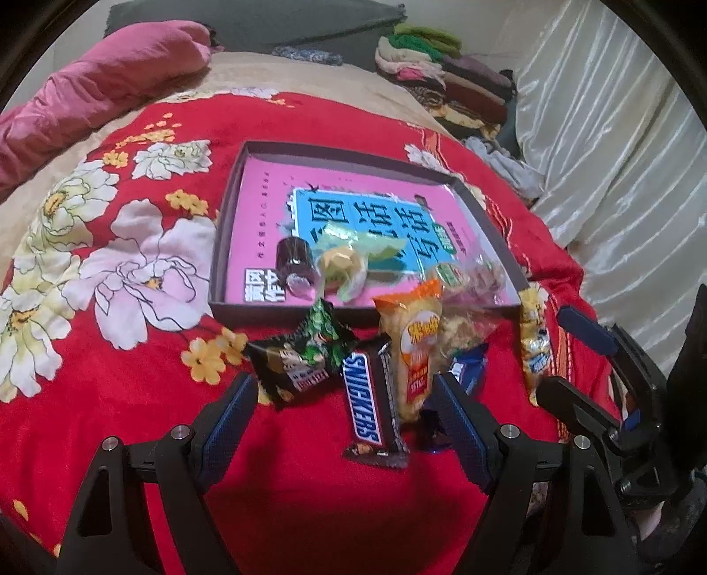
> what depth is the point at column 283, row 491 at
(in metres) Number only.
0.126
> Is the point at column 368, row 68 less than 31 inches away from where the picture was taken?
nope
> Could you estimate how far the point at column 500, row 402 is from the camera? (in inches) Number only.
8.0
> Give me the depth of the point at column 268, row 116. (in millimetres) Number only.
379
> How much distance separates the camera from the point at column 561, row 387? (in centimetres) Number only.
9.3
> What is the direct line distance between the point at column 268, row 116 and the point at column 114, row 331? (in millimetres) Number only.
427
